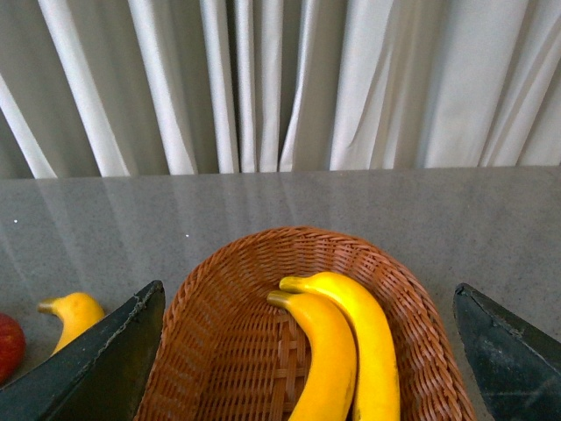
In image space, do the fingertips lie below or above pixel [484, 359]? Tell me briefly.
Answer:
In the picture, the fingertips are above pixel [484, 359].
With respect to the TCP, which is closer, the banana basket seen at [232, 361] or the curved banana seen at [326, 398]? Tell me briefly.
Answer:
closer: the curved banana
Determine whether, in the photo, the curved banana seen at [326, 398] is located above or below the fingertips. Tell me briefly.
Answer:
The curved banana seen at [326, 398] appears below the fingertips in the photo.
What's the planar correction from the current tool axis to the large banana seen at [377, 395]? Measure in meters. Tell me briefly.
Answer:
It's 0.063 m to the right and 0.172 m down.
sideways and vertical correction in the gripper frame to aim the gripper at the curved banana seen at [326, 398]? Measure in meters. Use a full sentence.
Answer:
Move the gripper 0.025 m to the right and 0.167 m down.
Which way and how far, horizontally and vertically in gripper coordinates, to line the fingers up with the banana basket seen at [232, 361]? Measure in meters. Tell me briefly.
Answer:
You'd move 0.053 m to the left and 0.215 m down.
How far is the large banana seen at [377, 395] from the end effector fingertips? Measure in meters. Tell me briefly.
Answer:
0.199 m in a straight line.
